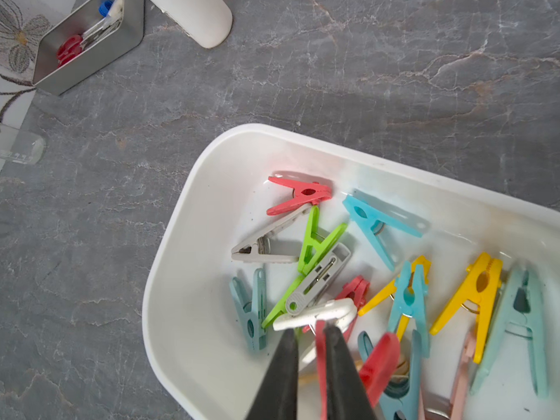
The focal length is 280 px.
Camera view: the yellow clothespin @ [479, 286] left or right of the gripper? right
What is the projected distance from the fingertips to the yellow clothespin @ [479, 286] along the approach direction? approximately 5.9 cm
